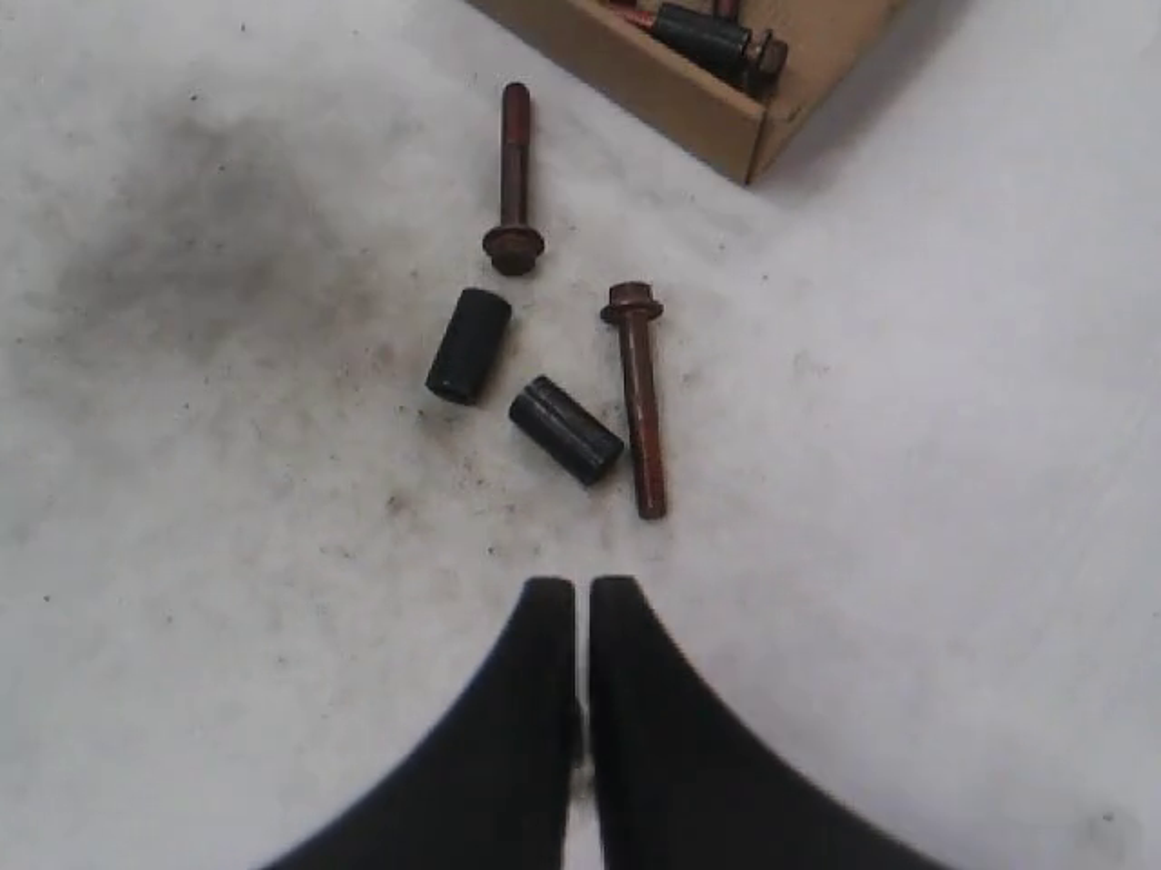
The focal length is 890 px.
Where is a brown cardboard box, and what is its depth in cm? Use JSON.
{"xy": [735, 131], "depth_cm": 28.6}
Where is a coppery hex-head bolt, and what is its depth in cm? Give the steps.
Location: (630, 309)
Endpoints: (631, 283), (635, 490)
Span in the image = sqrt((635 - 631)^2 + (490 - 283)^2) = 207 px
Actual span: about 6.6 cm
Distance = focal length * actual span / span in the image = 890 * 6.6 / 207 = 28.4 cm
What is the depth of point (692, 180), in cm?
31.2
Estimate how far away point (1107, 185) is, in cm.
30.9
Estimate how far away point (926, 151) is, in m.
0.315
